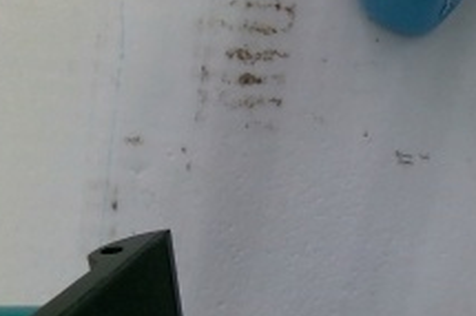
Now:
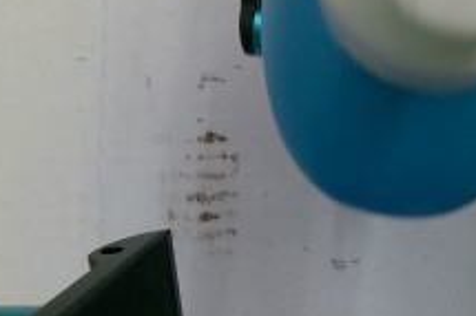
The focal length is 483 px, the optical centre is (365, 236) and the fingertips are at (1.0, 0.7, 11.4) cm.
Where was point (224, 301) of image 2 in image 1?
[257, 187]
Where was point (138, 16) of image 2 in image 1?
out of view
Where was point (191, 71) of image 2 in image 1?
out of view
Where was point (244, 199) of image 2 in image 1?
[296, 64]
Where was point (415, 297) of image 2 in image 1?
out of view
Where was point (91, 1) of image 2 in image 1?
out of view
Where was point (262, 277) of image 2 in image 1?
[307, 162]
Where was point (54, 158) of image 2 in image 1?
out of view
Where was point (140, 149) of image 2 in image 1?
out of view
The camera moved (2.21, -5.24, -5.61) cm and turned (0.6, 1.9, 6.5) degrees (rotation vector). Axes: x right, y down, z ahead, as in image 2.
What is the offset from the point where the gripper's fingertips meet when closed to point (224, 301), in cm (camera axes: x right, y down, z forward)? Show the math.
Same point in image 1: (257, 187)
Lens distortion: small
With the camera's turn undone = (257, 187) rotated by (-0.6, -1.9, -6.5) degrees = (236, 205)
Disparity in y = 205 − 301 = -96 px
Pixels from centre = 205 − 236 = -31 px
Depth = (focal length × move down − pixels from centre × move ahead) ÷ disparity = (483 × (-5.24) − (-31) × (-5.61)) ÷ (-96) = (-2530.92 − 173.91) ÷ (-96) = -2704.83 ÷ (-96) = 28.2 cm
Right of the camera = (x − centre x) × depth ÷ focal length = (224 − 365) × 28.2 ÷ 483 = -8.2 cm
Down from the camera = (y − centre y) × depth ÷ focal length = (301 − 236) × 28.2 ÷ 483 = 3.8 cm
Offset = (right, down, depth) − fingertips = (-8.2, 3.8, 28.2) − (1.0, 0.7, 11.4) = (-9.2, 3.1, 16.8) cm
Between the fingers? no
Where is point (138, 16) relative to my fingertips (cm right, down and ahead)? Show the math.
Same point in image 1: out of view, so can't triangulate
Depth by eye ≈ 27.1 cm
Right of the camera ≈ -12.9 cm
Down from the camera ≈ -12.5 cm
Offset = (right, down, depth) − fingertips = (-12.9, -12.5, 27.1) − (1.0, 0.7, 11.4) = (-13.9, -13.2, 15.7) cm
Between the fingers? no
